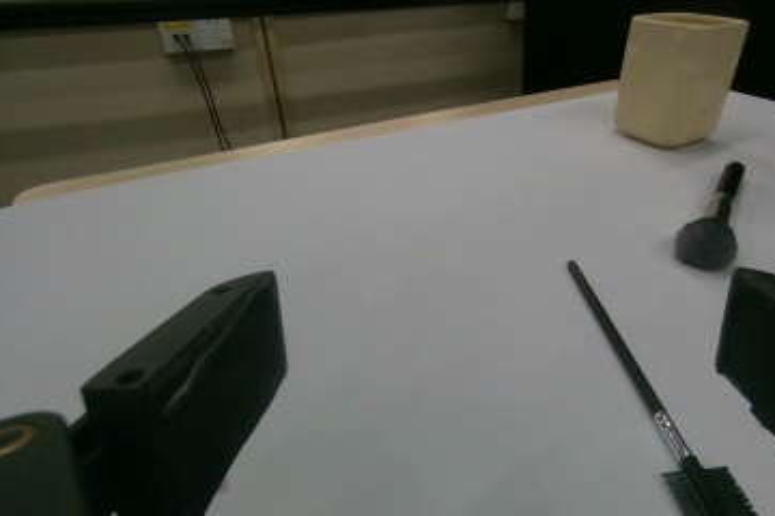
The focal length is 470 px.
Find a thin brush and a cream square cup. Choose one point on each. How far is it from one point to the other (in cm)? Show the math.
Thin brush: pixel (709, 495), depth ≈ 16.2 cm
Cream square cup: pixel (683, 46), depth ≈ 39.4 cm
Difference across the image ≈ 28.4 cm
Depth difference = 39.4 - 16.2 = 23.2 cm
Total distance = √(difference across the image² + depth difference²) = √(28.4² + 23.2²) = 36.7 cm
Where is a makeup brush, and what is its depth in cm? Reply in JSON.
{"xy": [707, 239], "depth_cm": 27.5}
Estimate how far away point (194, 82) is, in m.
1.277
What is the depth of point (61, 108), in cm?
114.0
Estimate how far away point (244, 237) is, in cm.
30.9
